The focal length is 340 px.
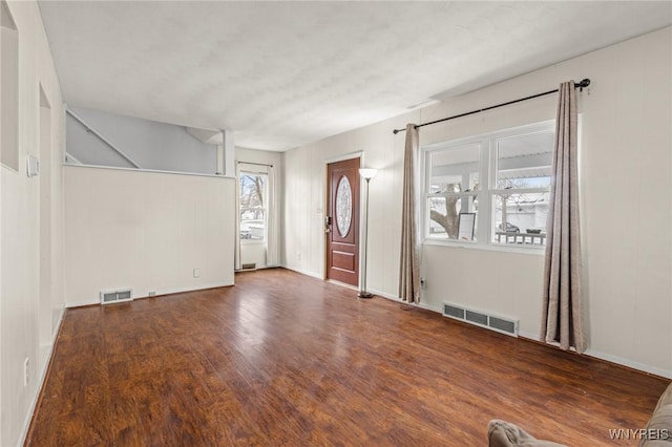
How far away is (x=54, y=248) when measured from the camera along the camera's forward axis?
11.3 feet

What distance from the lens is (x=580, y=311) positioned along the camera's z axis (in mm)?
2912

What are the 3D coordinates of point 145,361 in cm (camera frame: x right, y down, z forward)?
(-159, 115, 285)

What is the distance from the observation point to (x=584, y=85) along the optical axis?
9.75 ft

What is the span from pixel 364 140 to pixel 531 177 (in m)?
2.62

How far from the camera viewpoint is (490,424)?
79 cm

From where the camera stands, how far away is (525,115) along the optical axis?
3.42 meters

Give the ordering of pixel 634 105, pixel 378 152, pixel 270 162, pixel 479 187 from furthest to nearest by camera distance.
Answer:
pixel 270 162
pixel 378 152
pixel 479 187
pixel 634 105

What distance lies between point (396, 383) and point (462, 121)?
299cm

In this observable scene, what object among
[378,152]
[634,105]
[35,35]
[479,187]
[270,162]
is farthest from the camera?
[270,162]

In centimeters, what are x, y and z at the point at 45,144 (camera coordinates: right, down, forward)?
(-267, -73, 313)

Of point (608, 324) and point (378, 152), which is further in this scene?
point (378, 152)

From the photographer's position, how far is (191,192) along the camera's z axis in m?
5.37

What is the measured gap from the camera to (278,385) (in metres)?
2.46

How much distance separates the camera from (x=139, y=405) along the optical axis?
2191 millimetres

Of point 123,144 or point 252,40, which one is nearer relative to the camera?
point 252,40

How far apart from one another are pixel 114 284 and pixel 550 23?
222 inches

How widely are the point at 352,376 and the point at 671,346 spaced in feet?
7.94

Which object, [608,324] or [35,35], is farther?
[608,324]

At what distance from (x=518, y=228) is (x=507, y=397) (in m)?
1.83

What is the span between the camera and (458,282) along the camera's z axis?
160 inches

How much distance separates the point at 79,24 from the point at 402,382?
366 centimetres

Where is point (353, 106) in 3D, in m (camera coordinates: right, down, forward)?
(0.22, -1.52, 4.41)
